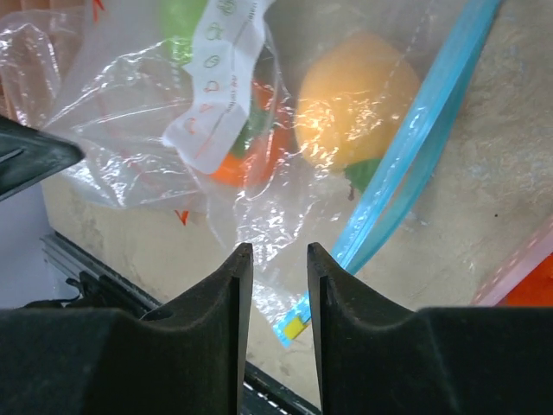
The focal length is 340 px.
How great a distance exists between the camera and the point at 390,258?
27.1 centimetres

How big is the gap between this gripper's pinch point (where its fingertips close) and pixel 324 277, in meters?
0.051

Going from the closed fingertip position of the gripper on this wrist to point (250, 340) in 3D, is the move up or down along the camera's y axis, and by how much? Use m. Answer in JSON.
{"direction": "down", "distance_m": 0.141}

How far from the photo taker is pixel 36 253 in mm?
782

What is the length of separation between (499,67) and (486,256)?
0.119 m

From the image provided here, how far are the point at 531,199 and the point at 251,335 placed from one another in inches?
12.66

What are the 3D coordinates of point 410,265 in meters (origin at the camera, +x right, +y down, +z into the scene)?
(0.100, 0.042, 0.262)

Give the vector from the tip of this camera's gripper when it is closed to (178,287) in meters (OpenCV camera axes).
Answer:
(-0.147, 0.092, 0.335)

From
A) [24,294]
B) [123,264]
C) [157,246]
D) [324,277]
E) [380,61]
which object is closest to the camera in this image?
[324,277]

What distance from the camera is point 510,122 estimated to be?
19.9 cm

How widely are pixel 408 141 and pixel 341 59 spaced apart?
11.4 centimetres

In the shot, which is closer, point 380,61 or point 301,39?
point 380,61

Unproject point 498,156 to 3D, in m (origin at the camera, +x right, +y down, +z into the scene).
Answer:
(0.134, -0.034, 0.207)

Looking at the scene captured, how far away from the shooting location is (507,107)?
0.198m

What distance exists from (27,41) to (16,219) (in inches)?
18.54

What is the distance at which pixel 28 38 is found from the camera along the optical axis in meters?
0.412

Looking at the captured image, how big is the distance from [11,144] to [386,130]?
257mm

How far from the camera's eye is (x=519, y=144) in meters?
0.199

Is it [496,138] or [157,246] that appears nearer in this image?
[496,138]

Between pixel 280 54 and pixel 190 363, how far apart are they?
27.5 cm

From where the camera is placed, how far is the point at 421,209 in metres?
0.245

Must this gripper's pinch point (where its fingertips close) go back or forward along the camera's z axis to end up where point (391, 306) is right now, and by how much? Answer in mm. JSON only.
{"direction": "back", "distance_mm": 71}

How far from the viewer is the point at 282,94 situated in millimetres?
281

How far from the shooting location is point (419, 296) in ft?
0.867

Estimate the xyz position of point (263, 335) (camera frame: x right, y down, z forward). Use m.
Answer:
(-0.022, 0.144, 0.395)

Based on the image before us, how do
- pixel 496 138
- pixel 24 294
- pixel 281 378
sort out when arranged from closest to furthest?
pixel 496 138 → pixel 281 378 → pixel 24 294

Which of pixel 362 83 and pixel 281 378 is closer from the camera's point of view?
pixel 362 83
